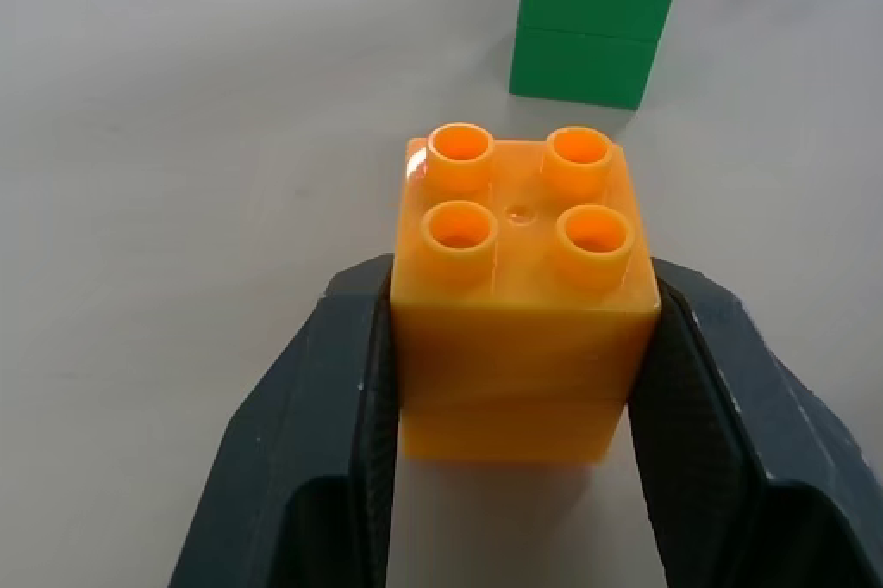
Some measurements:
Prompt: Let me know whether the orange-yellow cube at (521, 318) exceeds 0.07 m in width. True or false?
Response: False

Prompt: Please report the distance between the lens and the orange-yellow cube at (521, 318).
Response: About 0.077 m from the camera.

Prompt: Guess the length of the orange-yellow cube at (521, 318).
Response: Maybe 0.045 m.

